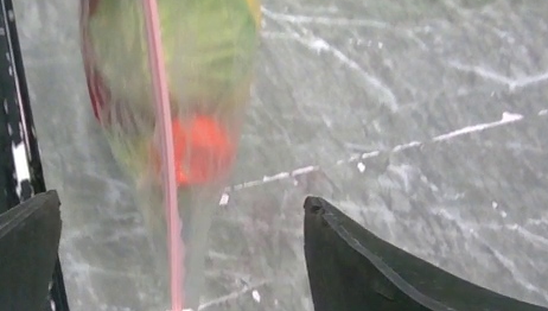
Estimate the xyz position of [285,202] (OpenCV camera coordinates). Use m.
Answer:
(0.007, 0.037, 0.421)

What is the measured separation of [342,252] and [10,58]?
0.38 metres

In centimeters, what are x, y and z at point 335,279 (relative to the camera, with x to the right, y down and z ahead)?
(1.3, 2.8, 11.9)

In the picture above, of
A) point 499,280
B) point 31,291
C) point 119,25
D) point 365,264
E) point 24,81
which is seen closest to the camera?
point 365,264

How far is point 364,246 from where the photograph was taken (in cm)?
10.9

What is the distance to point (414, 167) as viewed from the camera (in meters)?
0.47

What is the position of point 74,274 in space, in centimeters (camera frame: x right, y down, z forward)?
(-14.4, 8.6, 35.7)

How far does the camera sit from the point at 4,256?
4.00 inches

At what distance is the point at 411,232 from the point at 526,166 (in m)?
0.14

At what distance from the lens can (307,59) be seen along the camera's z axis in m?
0.47

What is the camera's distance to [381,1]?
0.52m

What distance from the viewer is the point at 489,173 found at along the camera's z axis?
0.48 meters

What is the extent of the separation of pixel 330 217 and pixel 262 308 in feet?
0.91

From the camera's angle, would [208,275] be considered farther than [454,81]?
No

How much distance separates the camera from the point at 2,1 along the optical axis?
1.353ft

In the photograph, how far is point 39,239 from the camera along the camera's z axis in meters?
0.12

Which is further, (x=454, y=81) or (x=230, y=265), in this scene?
(x=454, y=81)

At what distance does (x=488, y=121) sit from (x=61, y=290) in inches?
15.71

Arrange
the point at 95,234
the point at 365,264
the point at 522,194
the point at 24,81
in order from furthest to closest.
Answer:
the point at 522,194, the point at 24,81, the point at 95,234, the point at 365,264

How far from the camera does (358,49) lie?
495 millimetres

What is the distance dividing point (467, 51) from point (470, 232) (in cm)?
18.1

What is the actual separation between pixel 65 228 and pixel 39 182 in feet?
0.14

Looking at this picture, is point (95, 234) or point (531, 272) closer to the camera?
point (95, 234)
